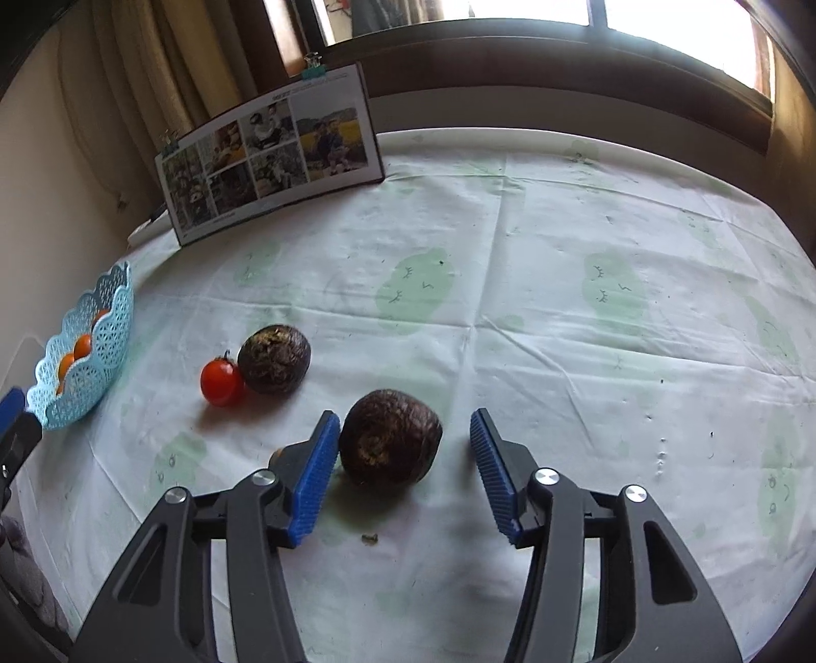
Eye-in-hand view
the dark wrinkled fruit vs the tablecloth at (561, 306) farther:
tablecloth
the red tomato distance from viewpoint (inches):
6
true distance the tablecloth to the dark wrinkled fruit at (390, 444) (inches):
5
